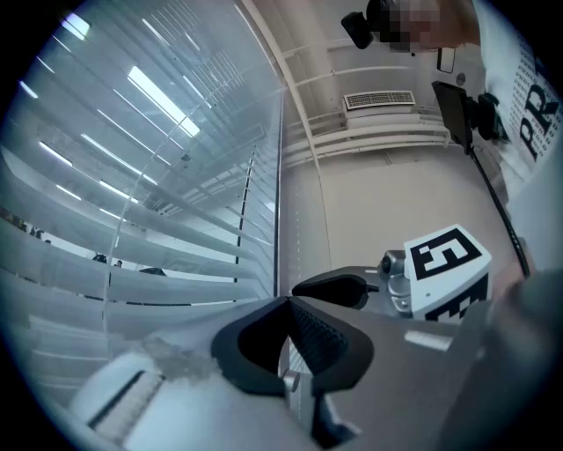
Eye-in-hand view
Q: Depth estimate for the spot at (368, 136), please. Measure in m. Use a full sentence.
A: The range from the camera to the spot at (368, 136) is 1.47 m.
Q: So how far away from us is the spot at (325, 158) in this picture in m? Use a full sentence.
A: Measured from the camera, the spot at (325, 158) is 2.16 m away.
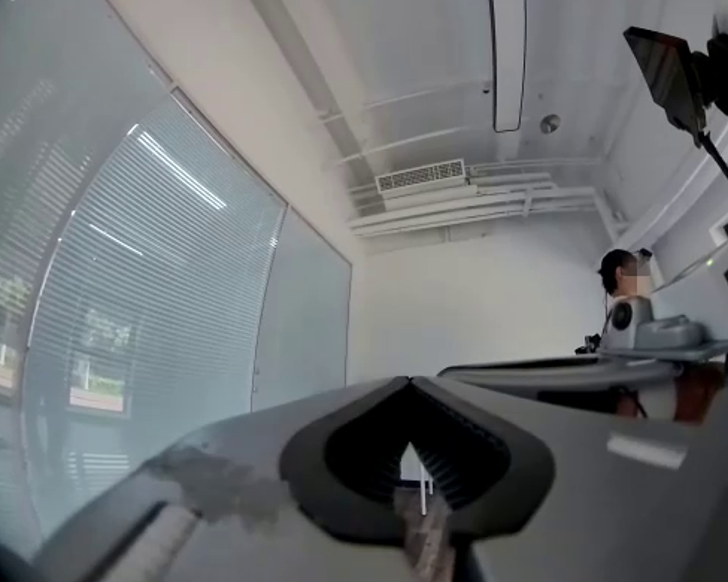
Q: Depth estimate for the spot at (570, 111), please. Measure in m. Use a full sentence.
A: The range from the camera to the spot at (570, 111) is 1.34 m.
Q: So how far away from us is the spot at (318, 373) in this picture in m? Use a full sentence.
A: Measured from the camera, the spot at (318, 373) is 2.01 m away.
